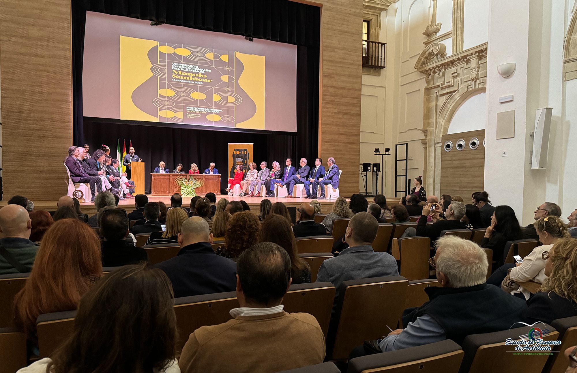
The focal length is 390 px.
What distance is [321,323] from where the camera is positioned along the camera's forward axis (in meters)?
1.71

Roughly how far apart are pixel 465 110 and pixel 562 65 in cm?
427

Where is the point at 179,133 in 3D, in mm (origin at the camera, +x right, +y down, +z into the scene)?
(-3423, -1659, 12227)

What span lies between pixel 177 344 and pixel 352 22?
10.8 meters

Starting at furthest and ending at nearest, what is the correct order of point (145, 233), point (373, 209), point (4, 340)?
point (373, 209) → point (145, 233) → point (4, 340)

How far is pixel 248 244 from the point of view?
7.57ft

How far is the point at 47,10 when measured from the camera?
7.57 m

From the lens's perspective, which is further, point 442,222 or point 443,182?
point 443,182

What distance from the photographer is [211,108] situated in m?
9.52

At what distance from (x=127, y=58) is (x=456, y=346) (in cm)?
925

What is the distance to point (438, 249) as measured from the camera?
1.50m

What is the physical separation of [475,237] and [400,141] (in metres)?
9.03

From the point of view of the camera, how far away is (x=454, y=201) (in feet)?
13.4

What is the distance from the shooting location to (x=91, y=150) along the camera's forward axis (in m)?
10.9

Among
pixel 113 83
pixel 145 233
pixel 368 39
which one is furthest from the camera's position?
pixel 368 39

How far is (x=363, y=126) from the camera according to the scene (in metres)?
12.2

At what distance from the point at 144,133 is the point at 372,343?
37.2 feet

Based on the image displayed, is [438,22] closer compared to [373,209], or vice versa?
[373,209]

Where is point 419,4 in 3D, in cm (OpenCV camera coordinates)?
(382, -529, 1129)

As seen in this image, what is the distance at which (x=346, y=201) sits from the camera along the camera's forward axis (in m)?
4.17

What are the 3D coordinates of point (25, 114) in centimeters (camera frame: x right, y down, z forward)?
(-502, -137, 741)

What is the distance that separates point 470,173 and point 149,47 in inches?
325

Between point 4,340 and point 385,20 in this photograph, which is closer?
point 4,340
